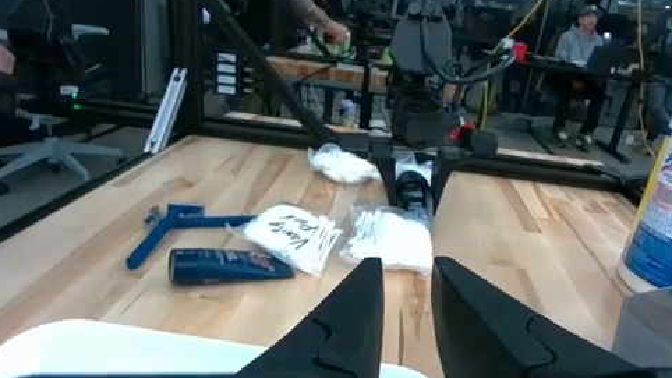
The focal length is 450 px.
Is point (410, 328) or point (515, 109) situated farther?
point (515, 109)

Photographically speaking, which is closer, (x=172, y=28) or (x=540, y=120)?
(x=172, y=28)

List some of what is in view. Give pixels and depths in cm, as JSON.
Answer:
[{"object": "office chair", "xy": [49, 152], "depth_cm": 261.9}]

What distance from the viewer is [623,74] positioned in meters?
3.797

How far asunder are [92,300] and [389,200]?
0.325m

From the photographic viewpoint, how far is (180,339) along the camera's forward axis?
0.212 metres

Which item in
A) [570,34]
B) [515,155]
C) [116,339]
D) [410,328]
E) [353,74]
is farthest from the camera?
[570,34]

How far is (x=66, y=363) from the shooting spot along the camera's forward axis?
8.52 inches

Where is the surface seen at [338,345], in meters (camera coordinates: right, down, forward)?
(0.000, 0.022, 0.064)

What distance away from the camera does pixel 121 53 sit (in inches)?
114.71

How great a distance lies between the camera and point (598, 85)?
13.828ft

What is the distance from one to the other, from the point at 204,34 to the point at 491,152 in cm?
48.1

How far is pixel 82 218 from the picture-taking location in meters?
0.481

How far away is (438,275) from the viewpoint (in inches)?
3.73

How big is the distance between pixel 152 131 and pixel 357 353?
0.704 metres

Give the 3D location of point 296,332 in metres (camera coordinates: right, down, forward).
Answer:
(-0.006, 0.022, 0.069)

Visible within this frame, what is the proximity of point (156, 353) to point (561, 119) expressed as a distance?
4.865 m

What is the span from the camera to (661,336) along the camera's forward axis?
303mm
